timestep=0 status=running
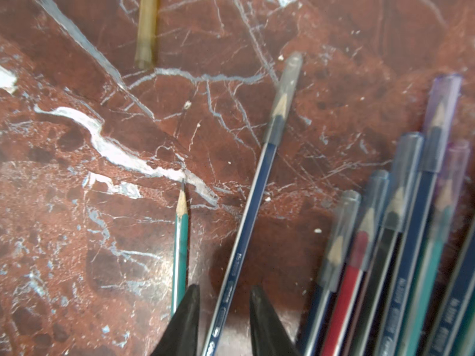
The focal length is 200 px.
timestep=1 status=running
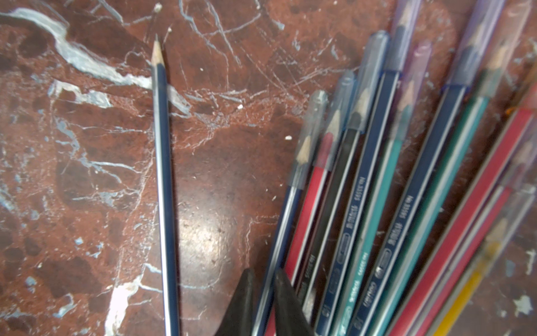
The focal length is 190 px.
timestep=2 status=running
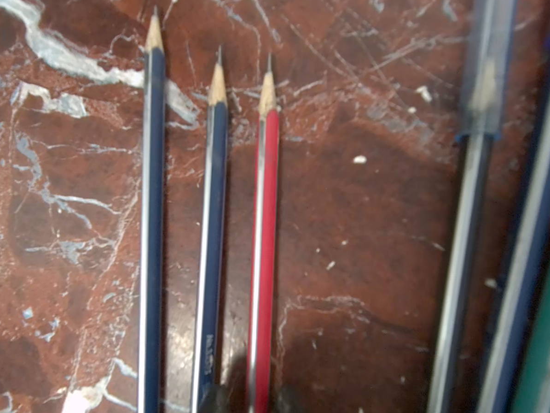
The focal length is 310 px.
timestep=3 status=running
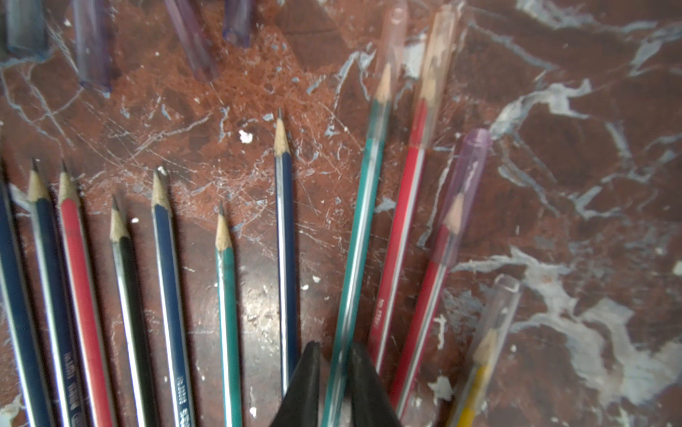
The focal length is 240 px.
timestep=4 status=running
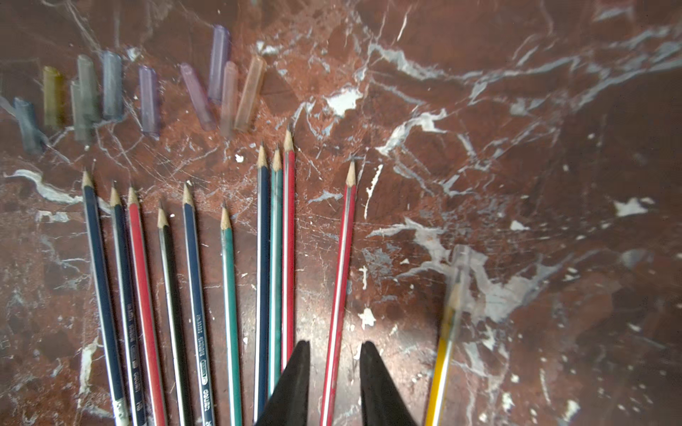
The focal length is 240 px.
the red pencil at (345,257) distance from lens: 14.2 cm
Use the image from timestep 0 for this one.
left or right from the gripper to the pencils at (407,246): right
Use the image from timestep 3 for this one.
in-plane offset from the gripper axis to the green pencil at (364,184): 1.1 cm to the right, then 5.6 cm up
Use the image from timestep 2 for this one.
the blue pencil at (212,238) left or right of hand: left
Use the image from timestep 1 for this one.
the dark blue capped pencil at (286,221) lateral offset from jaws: 1.2 cm to the right
